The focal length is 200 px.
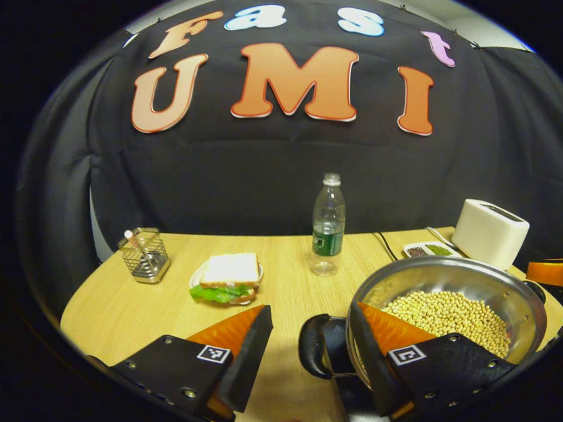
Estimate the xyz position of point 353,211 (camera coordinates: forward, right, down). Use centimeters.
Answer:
(63.8, 24.0, 0.1)

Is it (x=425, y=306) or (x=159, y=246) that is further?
(x=159, y=246)

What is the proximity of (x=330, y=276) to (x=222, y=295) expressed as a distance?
210mm

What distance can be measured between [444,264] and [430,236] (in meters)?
0.350

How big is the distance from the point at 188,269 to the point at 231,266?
124 millimetres

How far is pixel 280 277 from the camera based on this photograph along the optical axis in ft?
1.243

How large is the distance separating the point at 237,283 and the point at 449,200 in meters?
0.844

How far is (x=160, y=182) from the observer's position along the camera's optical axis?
615 mm

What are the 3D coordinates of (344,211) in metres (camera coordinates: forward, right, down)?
(0.360, 0.118, 0.001)

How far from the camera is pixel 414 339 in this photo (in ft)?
0.231

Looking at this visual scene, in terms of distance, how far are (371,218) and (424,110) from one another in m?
0.500

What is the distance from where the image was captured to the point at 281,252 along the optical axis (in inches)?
18.75

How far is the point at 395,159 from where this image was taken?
560 millimetres

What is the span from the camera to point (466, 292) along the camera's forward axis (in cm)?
19.2

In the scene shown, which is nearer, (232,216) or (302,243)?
(302,243)

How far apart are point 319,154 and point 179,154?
1.480 ft

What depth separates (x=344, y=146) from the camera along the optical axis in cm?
55.5

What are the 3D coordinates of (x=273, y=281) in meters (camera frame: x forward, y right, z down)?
(0.367, -0.019, 0.154)

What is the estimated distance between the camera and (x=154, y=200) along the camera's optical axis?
647 mm

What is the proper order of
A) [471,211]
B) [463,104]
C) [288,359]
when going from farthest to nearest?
[463,104] > [471,211] > [288,359]

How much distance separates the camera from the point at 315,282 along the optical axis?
35.8 cm

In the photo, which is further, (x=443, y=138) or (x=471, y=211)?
(x=443, y=138)

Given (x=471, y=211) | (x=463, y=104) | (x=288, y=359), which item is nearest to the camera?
(x=288, y=359)
